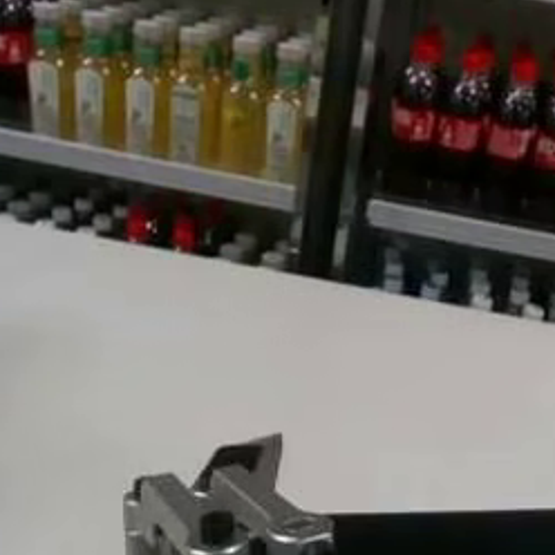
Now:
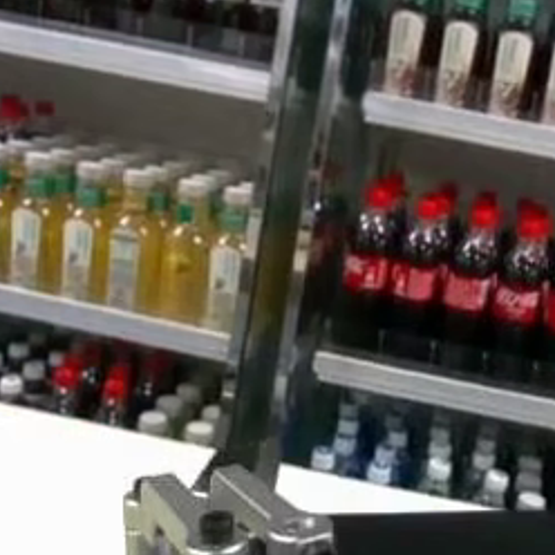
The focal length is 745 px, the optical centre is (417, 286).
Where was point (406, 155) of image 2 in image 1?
[439, 7]
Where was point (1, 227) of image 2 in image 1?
[64, 86]
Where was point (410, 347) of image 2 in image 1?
[456, 194]
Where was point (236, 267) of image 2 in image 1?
[293, 122]
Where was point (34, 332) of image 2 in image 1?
[95, 187]
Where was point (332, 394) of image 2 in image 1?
[379, 240]
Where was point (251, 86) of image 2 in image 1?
out of view
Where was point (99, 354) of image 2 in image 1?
[161, 206]
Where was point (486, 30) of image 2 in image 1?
out of view
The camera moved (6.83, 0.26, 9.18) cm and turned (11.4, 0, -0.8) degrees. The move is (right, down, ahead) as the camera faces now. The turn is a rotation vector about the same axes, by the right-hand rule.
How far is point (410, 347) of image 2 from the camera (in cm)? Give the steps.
Same point in image 1: (456, 194)
Lens distortion: small
With the camera's turn undone = (456, 194) rotated by (-11.4, 0, 0.8) degrees = (456, 343)
Shift in x = 456 − 410 = 46 px
Pixels from centre = 456 − 417 = 39 px
Depth = (focal length × move right − pixels from centre × move ahead) ÷ shift = (745 × 6.83 − 39 × 9.18) ÷ 46 = (5088.35 − 358.02) ÷ 46 = 4730.33 ÷ 46 = 102.8 cm
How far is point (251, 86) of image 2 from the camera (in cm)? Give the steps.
Same point in image 1: out of view, so can't triangulate
Estimated depth ≈ 98.4 cm
